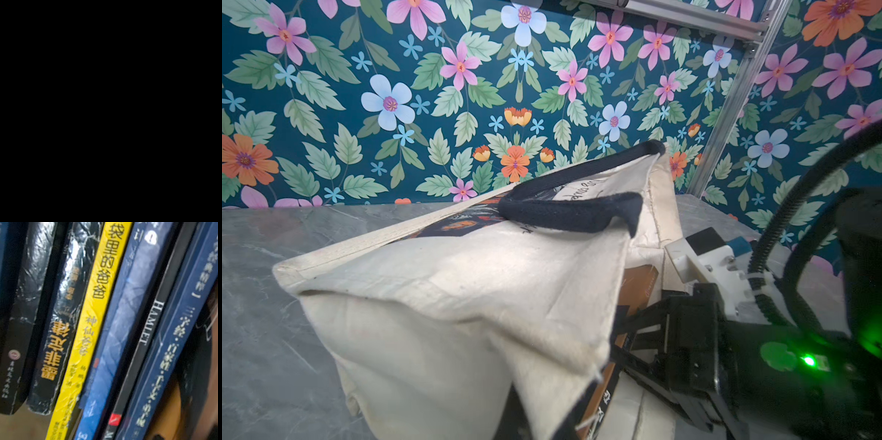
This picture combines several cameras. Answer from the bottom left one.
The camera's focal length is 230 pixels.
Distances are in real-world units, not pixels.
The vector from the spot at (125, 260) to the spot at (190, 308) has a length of 3.6 centimeters.
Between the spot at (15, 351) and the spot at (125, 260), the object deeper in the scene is the spot at (15, 351).
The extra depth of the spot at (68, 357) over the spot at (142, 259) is 4.4 centimeters.
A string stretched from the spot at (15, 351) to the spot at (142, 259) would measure 9.1 centimeters.
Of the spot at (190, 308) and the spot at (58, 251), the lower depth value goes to the spot at (190, 308).
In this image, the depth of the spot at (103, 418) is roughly 13.2 centimeters.
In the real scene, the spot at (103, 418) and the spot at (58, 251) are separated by 8.4 centimeters, point to point.
